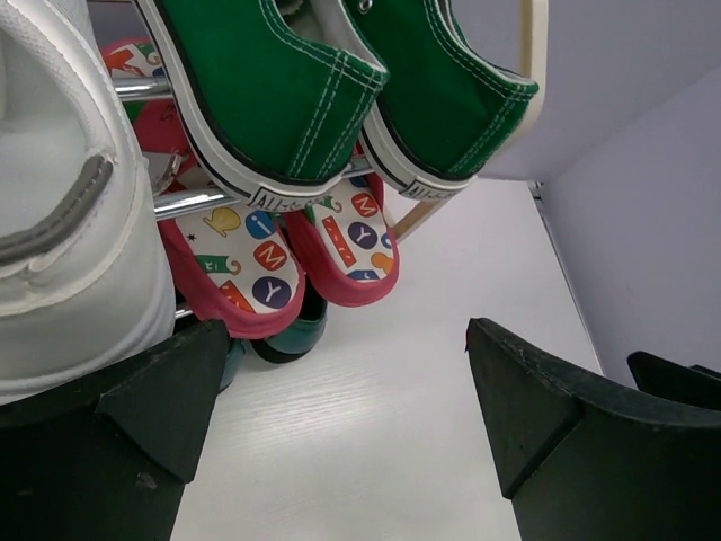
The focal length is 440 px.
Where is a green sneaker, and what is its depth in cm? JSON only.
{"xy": [274, 102], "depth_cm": 14.6}
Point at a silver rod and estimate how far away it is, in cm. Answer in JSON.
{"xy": [178, 203], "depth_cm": 17.5}
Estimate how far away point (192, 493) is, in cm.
43.9
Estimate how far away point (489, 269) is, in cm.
73.6
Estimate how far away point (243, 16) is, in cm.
15.6
